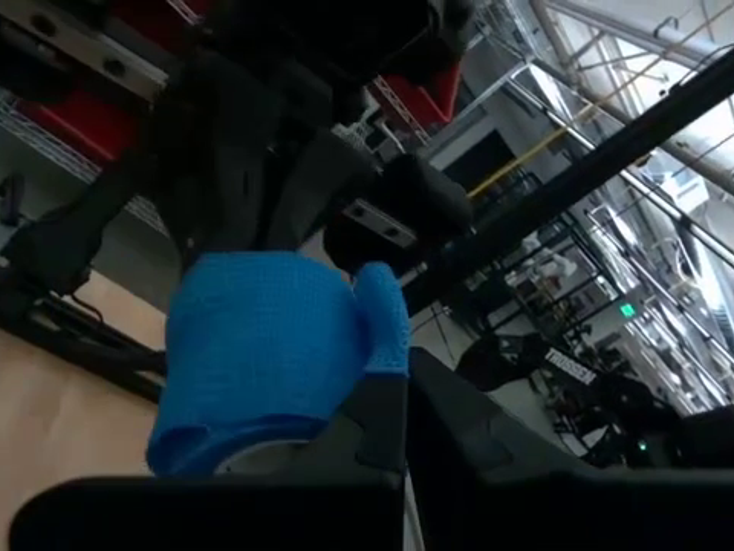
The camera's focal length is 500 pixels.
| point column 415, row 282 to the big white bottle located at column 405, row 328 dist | no big white bottle in view |
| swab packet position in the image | not in view |
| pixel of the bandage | column 271, row 352 |
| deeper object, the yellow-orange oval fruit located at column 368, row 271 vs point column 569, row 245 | not in the image |
